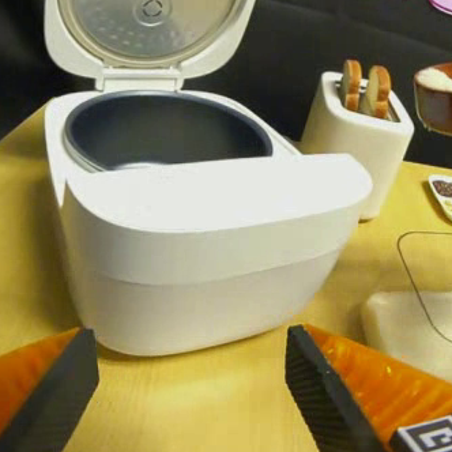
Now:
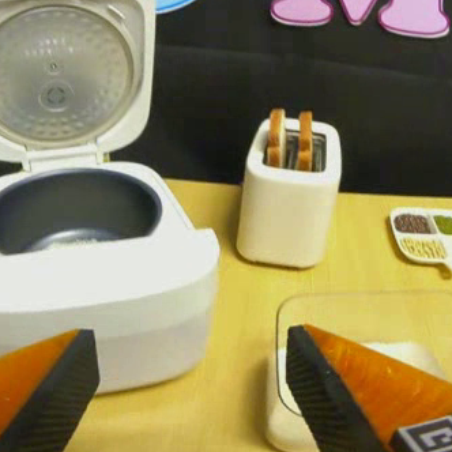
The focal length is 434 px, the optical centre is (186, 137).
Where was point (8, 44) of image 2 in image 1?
out of view
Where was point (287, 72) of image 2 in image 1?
[337, 32]
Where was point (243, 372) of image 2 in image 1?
[336, 322]
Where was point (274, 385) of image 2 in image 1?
[377, 325]
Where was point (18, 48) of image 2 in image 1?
out of view
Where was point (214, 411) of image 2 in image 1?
hidden
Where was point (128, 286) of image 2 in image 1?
[305, 198]
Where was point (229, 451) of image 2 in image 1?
hidden
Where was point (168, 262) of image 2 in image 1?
[333, 176]
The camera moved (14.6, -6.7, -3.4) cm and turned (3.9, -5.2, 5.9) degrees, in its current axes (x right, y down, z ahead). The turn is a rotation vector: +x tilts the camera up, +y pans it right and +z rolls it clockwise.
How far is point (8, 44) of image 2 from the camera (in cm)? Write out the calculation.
Same point in image 1: out of view, so can't triangulate
Depth: about 45.0 cm
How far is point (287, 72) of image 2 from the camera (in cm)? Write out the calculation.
Same point in image 1: (337, 32)
Lens distortion: too large to triangulate
Depth: about 77.4 cm
